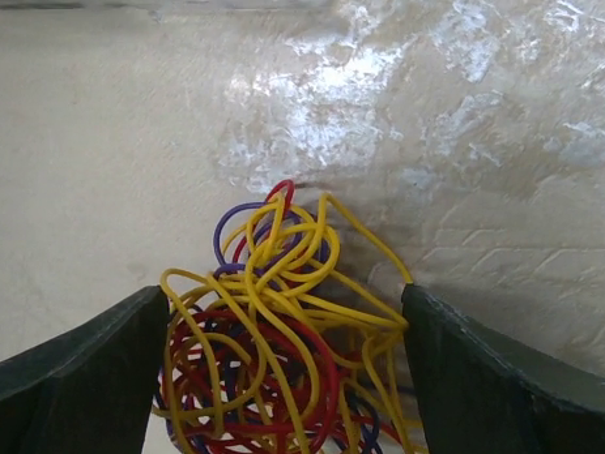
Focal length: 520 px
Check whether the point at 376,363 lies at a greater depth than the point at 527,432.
Yes.
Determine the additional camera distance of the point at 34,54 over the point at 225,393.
Around 0.064 m, I think.
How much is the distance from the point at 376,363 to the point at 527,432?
Best guess: 0.082 m.
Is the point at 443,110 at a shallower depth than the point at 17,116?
Yes.
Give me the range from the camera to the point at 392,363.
Close to 0.157 m.
